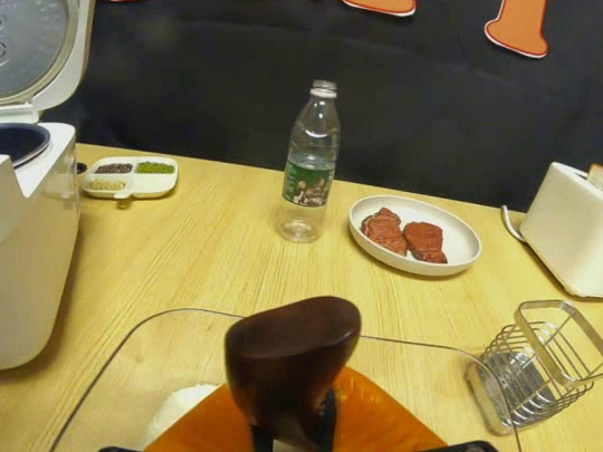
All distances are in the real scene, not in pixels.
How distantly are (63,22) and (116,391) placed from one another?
43.8 cm

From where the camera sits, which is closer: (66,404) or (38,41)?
(66,404)

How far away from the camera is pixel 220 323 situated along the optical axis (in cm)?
33.5

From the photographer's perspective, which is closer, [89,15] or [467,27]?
[89,15]

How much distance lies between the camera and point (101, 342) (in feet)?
0.917

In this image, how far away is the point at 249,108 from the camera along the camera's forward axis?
747 millimetres

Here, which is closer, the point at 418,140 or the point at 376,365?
the point at 376,365

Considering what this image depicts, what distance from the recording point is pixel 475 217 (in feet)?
2.158

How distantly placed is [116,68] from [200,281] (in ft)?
2.257

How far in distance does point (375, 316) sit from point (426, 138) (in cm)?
53.6

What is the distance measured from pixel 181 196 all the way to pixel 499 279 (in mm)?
522

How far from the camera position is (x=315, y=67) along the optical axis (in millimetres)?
679

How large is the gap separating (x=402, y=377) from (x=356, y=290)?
14.1cm

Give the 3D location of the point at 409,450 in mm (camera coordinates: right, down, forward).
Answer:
(29, 69, 75)

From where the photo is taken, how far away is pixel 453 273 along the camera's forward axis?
18.31 inches

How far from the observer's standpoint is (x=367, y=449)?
0.077 metres

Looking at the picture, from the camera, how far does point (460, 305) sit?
0.402 m

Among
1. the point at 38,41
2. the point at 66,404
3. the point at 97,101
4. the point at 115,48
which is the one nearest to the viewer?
the point at 66,404

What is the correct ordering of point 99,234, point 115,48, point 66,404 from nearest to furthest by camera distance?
point 66,404, point 99,234, point 115,48

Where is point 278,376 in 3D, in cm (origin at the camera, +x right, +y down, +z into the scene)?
(-0.5, 3.9, 7.5)

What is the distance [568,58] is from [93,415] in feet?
3.551

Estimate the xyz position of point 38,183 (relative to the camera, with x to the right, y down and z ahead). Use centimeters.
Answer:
(-18.8, -3.2, 20.4)

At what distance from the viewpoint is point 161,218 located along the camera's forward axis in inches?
19.78
